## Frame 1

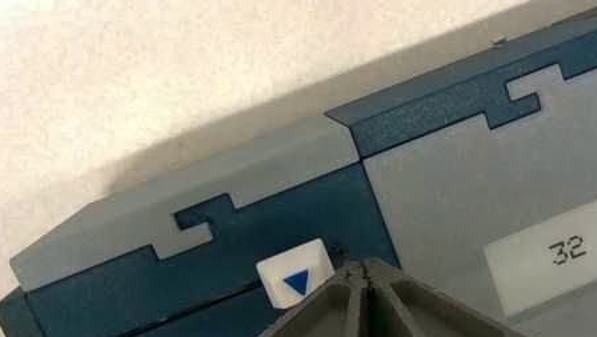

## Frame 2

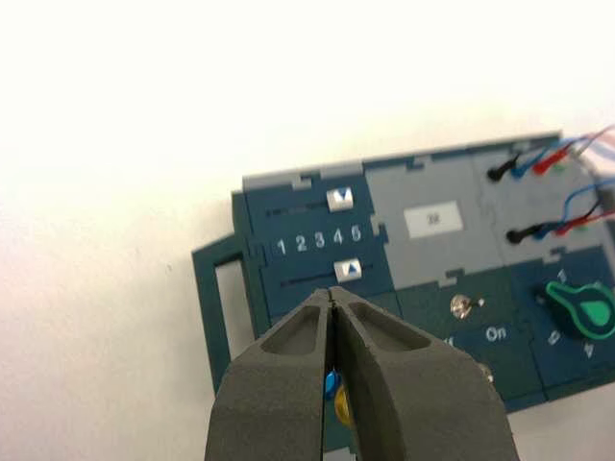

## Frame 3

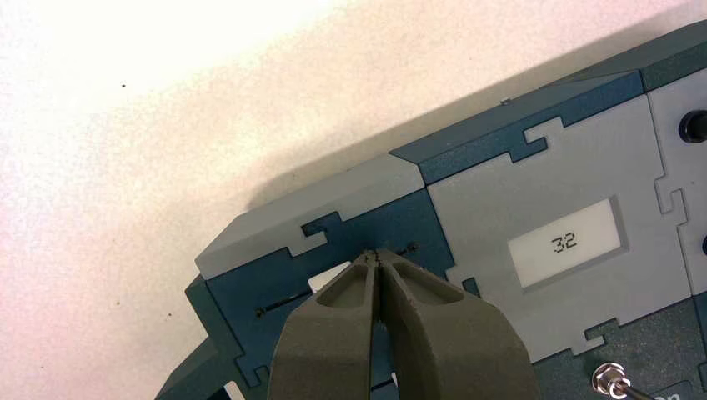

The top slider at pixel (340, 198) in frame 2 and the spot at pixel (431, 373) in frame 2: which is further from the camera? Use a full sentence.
Of the top slider at pixel (340, 198) in frame 2 and the spot at pixel (431, 373) in frame 2, the more distant from the viewpoint is the top slider at pixel (340, 198) in frame 2.
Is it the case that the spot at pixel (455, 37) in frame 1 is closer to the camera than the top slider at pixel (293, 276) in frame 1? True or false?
False.
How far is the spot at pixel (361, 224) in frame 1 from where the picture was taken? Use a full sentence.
Measured from the camera, the spot at pixel (361, 224) in frame 1 is 16.2 cm away.
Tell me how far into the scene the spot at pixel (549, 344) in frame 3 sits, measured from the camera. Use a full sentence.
The spot at pixel (549, 344) in frame 3 has a depth from the camera of 16.7 cm.
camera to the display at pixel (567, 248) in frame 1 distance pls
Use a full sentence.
From the lens, the display at pixel (567, 248) in frame 1 is about 16.8 cm away.
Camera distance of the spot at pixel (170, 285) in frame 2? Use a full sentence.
The z-distance from the camera to the spot at pixel (170, 285) in frame 2 is 38.0 cm.
